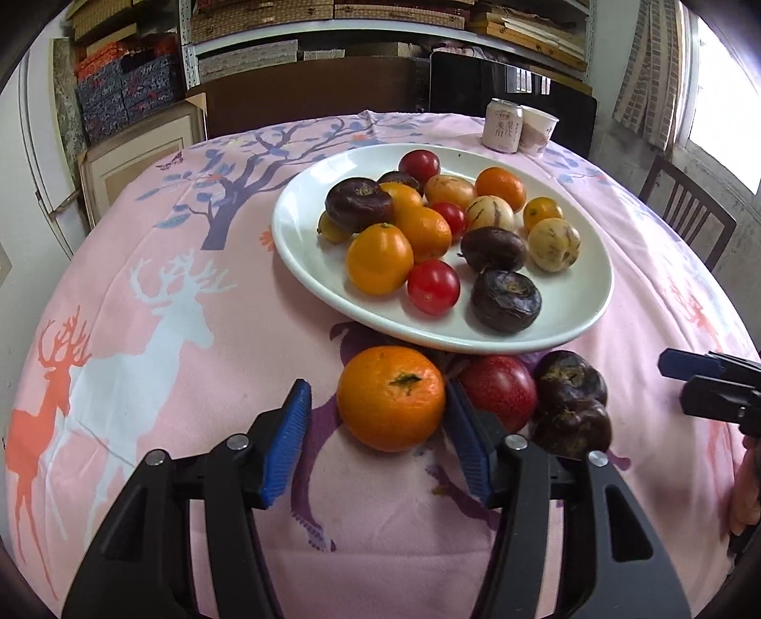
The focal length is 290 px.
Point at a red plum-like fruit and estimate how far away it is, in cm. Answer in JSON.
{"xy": [500, 392], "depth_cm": 10.6}
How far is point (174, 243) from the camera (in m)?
0.215
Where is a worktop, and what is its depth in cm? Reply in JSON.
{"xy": [190, 333], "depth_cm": 15.3}
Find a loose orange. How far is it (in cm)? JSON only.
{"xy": [390, 397], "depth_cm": 10.1}
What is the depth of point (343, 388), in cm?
11.1
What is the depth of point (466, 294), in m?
0.172
